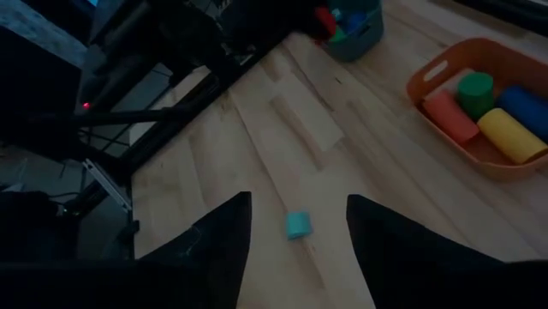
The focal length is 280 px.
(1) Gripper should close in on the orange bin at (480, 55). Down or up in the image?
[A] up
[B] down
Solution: A
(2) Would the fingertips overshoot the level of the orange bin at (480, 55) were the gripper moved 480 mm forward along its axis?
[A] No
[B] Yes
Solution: B
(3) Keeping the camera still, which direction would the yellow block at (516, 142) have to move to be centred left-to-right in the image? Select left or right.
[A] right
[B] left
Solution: B
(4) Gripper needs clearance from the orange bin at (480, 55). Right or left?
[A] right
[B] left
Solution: B
